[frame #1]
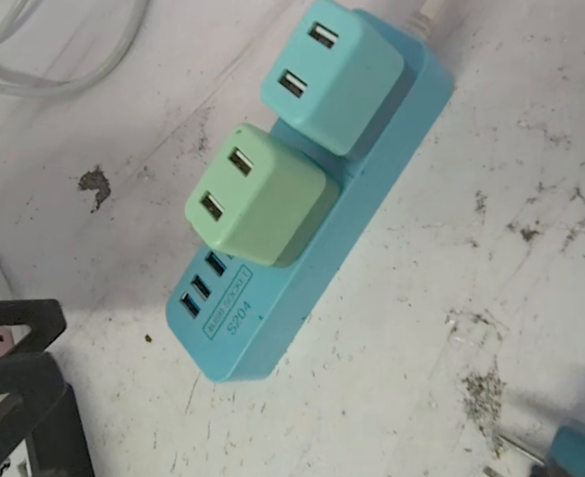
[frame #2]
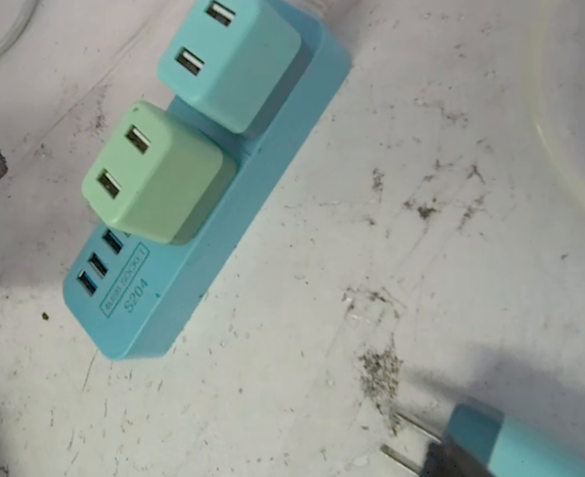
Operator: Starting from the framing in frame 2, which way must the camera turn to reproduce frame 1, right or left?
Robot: left
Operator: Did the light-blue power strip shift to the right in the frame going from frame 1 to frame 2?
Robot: no
